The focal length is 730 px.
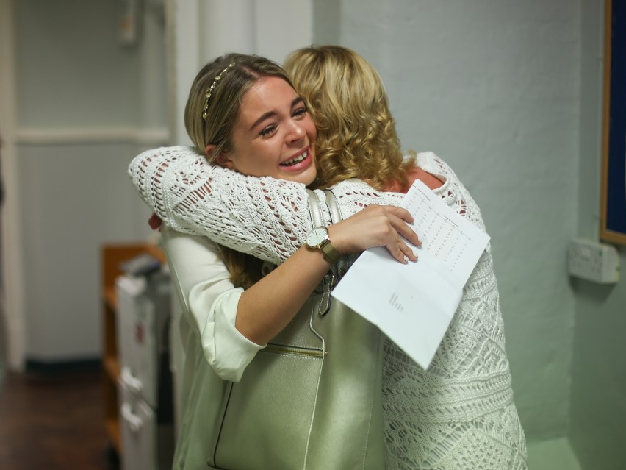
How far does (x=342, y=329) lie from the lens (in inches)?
46.2

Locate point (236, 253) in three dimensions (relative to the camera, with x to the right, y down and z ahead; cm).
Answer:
(-14, 3, 135)

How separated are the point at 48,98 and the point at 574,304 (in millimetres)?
3220

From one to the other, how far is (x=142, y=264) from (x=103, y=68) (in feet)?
5.92

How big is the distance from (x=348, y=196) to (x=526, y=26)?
96 cm

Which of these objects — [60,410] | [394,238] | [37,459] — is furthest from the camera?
[60,410]

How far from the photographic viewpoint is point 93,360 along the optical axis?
14.5 feet

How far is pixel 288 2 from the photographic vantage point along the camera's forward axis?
2013 mm

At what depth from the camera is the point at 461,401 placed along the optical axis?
1.25 meters

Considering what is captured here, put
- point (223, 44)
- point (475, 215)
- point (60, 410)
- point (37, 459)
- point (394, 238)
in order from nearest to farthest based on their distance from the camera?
point (394, 238) < point (475, 215) < point (223, 44) < point (37, 459) < point (60, 410)

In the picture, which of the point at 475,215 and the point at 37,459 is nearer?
the point at 475,215

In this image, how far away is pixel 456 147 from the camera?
1.91 m

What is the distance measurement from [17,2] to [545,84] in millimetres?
3176

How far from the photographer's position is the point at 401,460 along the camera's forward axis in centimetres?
128

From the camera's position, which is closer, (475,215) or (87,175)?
(475,215)

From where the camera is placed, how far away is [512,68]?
1912 millimetres

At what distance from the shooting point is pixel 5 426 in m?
3.63

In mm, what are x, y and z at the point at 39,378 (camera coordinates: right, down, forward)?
(-1629, 853, 4326)

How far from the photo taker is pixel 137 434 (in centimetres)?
270

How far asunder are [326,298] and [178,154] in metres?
0.41

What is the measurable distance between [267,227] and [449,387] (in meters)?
0.41

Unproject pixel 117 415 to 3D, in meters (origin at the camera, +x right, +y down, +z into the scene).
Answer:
(-0.90, 0.83, 3.35)

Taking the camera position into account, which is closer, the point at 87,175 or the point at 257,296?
the point at 257,296
